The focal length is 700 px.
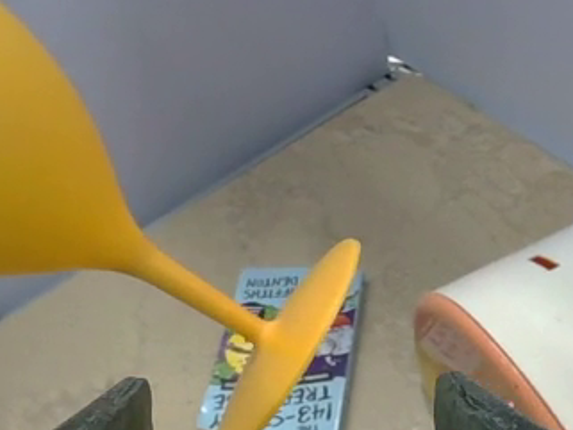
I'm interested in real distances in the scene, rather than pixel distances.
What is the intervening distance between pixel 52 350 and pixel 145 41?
0.36m

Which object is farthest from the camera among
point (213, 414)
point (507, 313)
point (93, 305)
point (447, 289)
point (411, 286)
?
point (93, 305)

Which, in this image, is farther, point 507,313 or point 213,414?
point 213,414

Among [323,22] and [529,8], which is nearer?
[529,8]

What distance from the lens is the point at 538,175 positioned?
0.77 meters

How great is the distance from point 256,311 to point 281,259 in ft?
0.30

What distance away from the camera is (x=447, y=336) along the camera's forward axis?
0.40 meters

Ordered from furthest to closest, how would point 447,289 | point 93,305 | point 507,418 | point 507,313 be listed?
point 93,305 > point 447,289 > point 507,313 > point 507,418

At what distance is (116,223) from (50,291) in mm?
697

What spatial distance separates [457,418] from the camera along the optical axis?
12.6cm

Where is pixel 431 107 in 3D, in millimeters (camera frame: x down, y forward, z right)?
(-132, 899, 181)

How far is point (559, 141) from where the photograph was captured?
0.79 m

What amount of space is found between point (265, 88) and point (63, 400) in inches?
18.13

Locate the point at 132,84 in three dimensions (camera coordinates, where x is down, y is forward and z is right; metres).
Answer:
(-0.146, 0.827, -0.175)

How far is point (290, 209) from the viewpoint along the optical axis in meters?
0.83

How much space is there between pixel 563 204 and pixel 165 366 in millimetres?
448

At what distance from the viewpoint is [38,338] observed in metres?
0.79

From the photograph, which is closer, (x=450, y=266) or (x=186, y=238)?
(x=450, y=266)

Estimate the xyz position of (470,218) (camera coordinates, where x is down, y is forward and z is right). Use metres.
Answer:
(0.005, 0.753, 0.197)

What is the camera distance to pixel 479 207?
29.95 inches

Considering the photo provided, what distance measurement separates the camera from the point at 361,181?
83.7cm

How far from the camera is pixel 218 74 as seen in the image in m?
0.88

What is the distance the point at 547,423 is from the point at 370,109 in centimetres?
65.3
